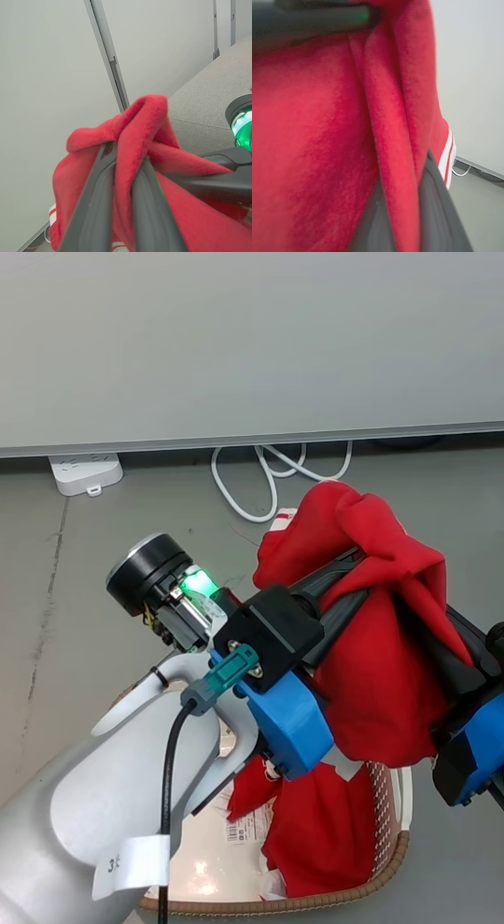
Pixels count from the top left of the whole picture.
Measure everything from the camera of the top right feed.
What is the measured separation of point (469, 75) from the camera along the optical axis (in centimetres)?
49.1

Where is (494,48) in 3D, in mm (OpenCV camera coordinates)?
(317, -215, 416)

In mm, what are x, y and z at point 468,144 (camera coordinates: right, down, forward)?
(336, 70, 598)

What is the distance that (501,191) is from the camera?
59.4 centimetres

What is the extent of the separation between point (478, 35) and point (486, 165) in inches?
17.97

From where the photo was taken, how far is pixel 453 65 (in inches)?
20.13

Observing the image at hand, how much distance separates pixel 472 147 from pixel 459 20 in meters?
0.43

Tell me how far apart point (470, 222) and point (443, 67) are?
20.49 inches

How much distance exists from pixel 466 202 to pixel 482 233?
0.11 metres

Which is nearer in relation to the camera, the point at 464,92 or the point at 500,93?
the point at 500,93

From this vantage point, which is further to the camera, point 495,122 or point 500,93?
point 495,122

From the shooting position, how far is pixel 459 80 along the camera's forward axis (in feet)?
1.70

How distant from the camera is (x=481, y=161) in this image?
1.940ft

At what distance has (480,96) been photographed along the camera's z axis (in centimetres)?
49.7

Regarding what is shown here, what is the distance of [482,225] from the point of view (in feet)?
1.64

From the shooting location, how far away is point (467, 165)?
2.310 feet

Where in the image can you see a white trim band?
(447,153)
